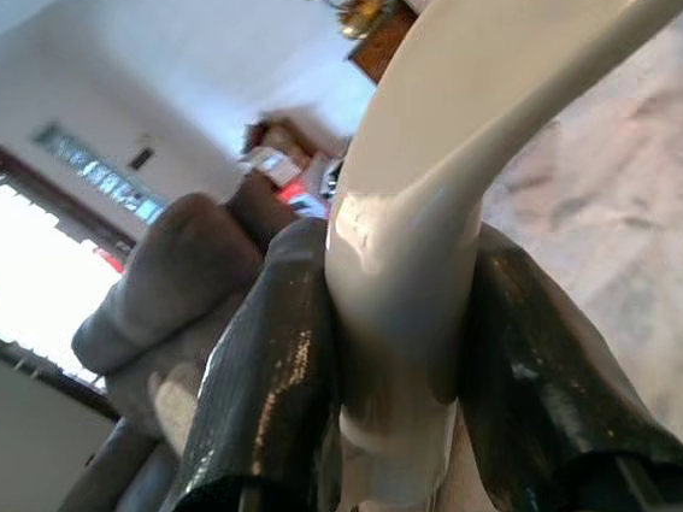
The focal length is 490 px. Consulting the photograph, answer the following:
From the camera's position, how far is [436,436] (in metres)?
0.086

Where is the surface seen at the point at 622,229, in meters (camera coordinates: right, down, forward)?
(0.700, -0.066, 1.201)

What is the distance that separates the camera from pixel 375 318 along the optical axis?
0.218ft

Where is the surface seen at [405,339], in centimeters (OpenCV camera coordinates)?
(0.9, 1.2, 6.8)

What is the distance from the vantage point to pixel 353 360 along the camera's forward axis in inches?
2.86

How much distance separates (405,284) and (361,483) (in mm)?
42

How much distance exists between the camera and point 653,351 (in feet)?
3.146

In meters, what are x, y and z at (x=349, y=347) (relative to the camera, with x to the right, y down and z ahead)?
(0.001, 0.013, 0.071)

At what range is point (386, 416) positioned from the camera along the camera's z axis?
0.258ft

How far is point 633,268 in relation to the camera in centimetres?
110.6

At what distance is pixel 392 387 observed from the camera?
74mm

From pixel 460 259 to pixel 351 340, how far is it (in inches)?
0.79

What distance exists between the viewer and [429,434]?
0.275ft

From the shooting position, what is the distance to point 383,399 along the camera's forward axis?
0.076 meters
